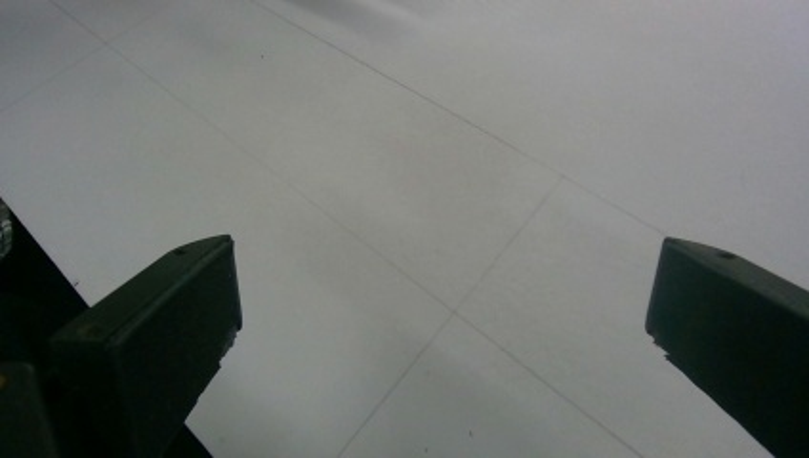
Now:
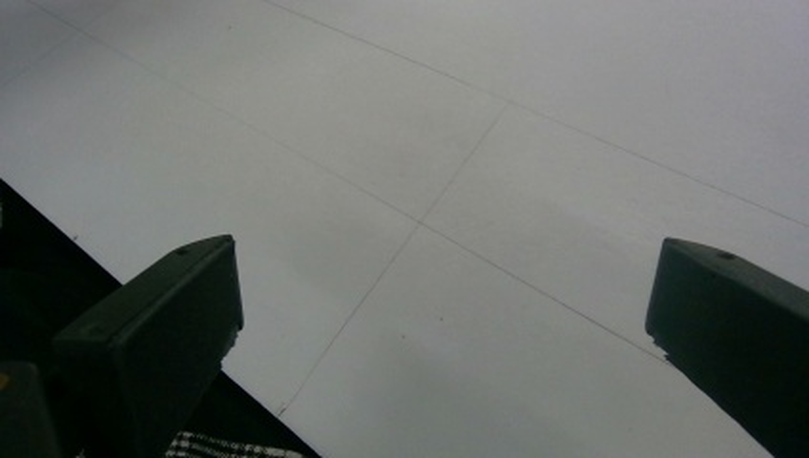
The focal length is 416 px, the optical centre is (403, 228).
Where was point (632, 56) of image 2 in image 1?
[702, 136]
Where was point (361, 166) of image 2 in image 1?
[393, 235]
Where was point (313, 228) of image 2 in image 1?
[335, 302]
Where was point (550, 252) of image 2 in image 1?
[598, 364]
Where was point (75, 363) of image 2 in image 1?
on the gripper
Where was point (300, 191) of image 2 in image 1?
[324, 256]
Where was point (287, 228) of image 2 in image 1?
[306, 298]
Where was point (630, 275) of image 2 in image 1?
[690, 404]
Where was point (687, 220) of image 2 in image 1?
hidden
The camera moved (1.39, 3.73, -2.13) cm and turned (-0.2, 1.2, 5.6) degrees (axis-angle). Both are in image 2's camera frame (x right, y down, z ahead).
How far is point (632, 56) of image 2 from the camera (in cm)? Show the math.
Match in image 1: (702, 136)
Lens distortion: small
With the camera's turn undone = (702, 136) rotated by (0.2, -1.2, -5.6) degrees = (679, 108)
Parallax in y = 108 - 56 = 52 px
Pixels from centre = 108 - 228 = -120 px
Depth = (focal length * move down - pixels from centre * move ahead) / parallax = (416 * 3.73 - (-120) * (-2.13)) / 52 = (1551.68 - 255.6) / 52 = 1296.08 / 52 = 24.9 cm
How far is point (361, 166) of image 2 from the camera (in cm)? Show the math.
Match in image 1: (393, 235)
Lens distortion: small
With the camera's turn undone = (393, 235) rotated by (0.2, -1.2, -5.6) degrees = (385, 235)
Parallax in y = 235 - 166 = 69 px
Pixels from centre = 235 - 228 = 7 px
Depth = (focal length * move down - pixels from centre * move ahead) / parallax = (416 * 3.73 - 7 * (-2.13)) / 69 = (1551.68 - (-14.91)) / 69 = 1566.59 / 69 = 22.7 cm
